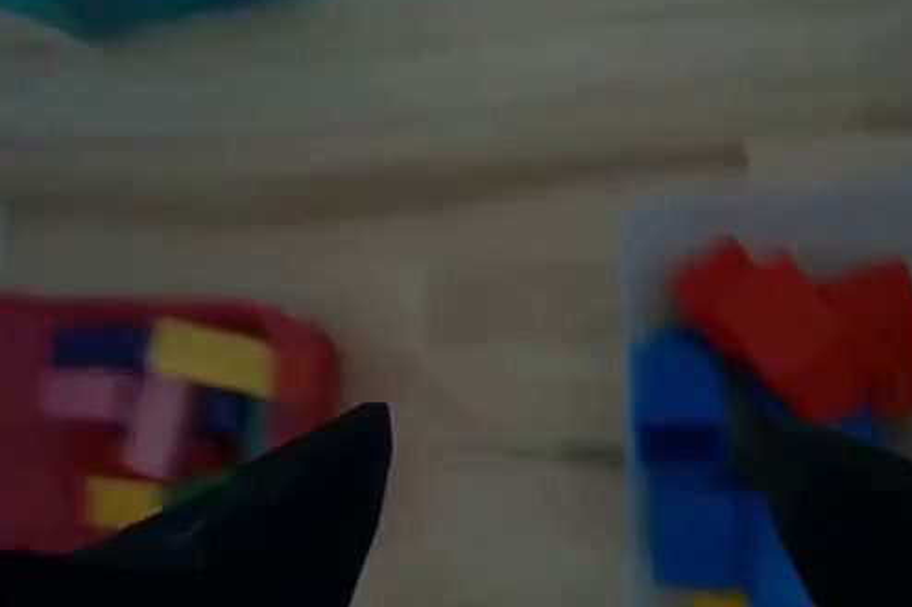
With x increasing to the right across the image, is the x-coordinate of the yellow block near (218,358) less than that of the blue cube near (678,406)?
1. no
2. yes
2. yes

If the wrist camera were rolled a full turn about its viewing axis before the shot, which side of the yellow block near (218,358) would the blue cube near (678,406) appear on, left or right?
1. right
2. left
1. right

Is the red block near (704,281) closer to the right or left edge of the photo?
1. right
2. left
1. right

